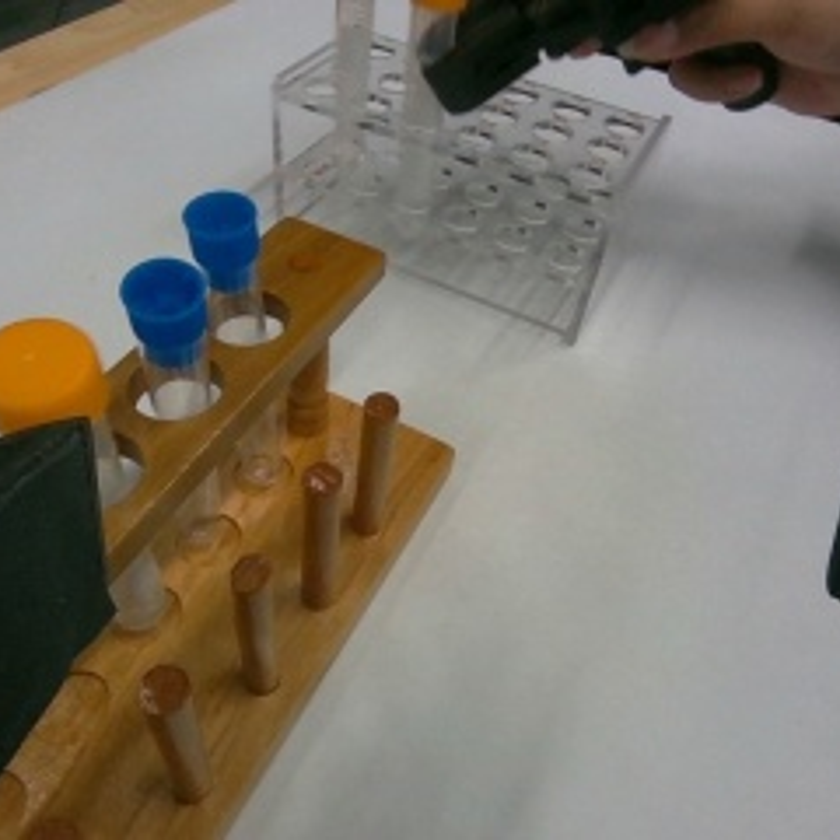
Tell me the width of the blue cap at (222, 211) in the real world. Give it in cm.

1.5 cm

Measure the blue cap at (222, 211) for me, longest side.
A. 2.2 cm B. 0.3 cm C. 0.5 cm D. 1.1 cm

A.

